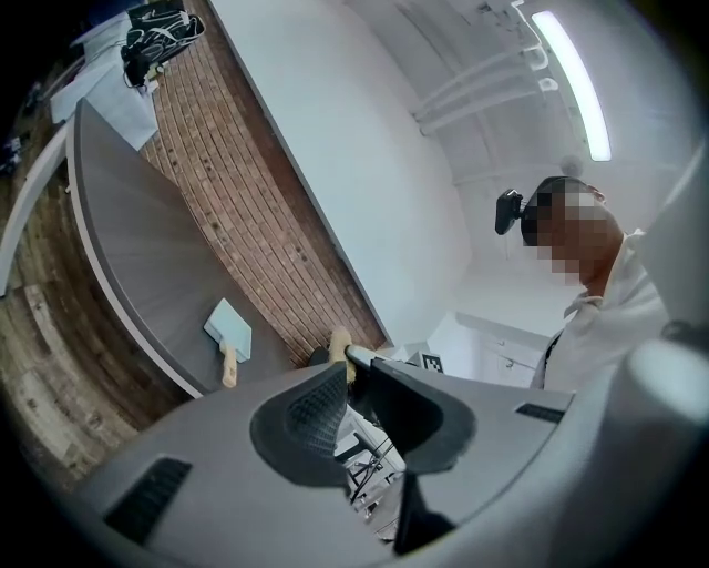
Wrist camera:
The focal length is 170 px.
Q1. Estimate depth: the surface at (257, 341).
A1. The estimated depth of the surface at (257, 341) from the camera is 63.7 cm.

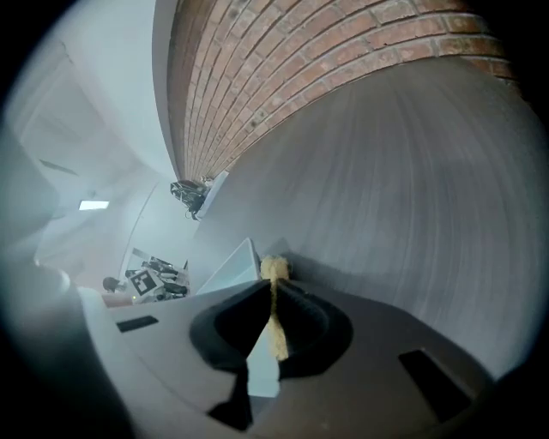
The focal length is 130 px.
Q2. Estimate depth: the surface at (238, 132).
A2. The estimated depth of the surface at (238, 132) from the camera is 73.2 cm.

